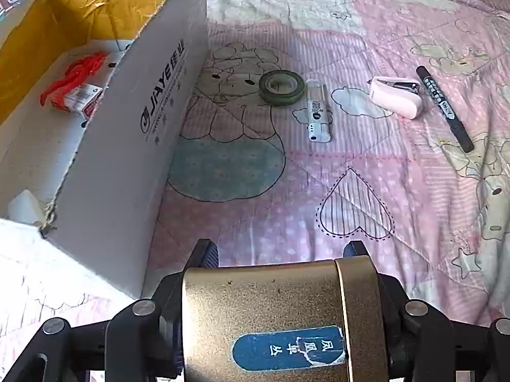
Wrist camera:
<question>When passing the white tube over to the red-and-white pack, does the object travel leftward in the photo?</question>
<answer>yes</answer>
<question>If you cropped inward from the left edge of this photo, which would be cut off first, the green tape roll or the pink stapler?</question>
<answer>the green tape roll</answer>
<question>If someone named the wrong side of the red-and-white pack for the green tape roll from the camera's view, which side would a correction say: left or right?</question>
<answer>right</answer>
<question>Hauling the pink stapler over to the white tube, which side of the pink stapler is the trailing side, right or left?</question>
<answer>right</answer>
